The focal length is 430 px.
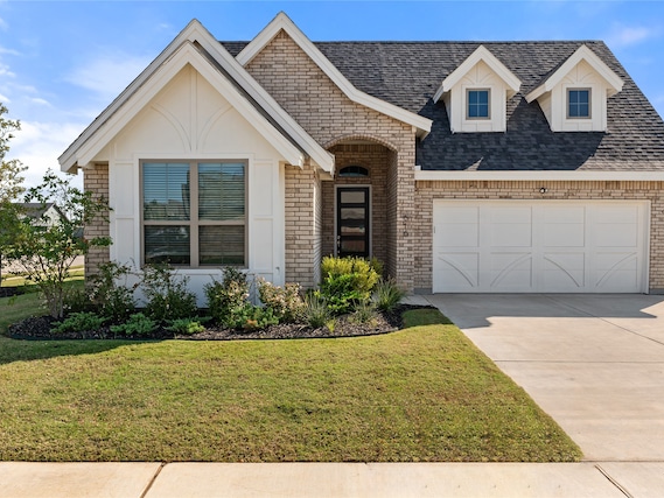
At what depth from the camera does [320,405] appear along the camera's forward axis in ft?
13.5

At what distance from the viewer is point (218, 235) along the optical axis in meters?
8.15

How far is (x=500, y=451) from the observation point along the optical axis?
3412 mm

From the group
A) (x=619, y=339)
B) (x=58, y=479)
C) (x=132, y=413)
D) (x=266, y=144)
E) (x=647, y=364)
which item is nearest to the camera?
(x=58, y=479)

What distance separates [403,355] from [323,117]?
7.00 m

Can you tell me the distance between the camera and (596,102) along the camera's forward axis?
1222 centimetres

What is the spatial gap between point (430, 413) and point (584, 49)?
471 inches

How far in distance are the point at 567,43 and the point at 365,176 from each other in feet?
28.9

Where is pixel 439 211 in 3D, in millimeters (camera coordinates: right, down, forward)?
(2786, -970, 11286)

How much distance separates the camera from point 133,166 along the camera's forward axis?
798 centimetres

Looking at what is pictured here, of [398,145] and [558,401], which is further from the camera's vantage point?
[398,145]

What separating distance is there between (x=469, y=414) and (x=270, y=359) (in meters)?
2.48

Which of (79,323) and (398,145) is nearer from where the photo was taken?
(79,323)

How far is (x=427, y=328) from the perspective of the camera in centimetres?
705

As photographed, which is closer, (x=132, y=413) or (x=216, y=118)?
(x=132, y=413)

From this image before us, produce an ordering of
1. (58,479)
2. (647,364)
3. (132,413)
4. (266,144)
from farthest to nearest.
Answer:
(266,144) > (647,364) > (132,413) > (58,479)

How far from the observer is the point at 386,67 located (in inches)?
543

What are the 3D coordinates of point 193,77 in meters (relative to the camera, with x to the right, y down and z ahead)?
(-2.50, -3.08, 7.80)

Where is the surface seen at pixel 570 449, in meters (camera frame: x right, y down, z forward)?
(1.89, 1.60, 3.46)

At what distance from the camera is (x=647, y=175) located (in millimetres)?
10927

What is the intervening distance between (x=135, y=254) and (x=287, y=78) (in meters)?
5.75

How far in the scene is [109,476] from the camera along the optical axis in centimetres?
312

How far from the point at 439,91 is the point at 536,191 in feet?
12.9
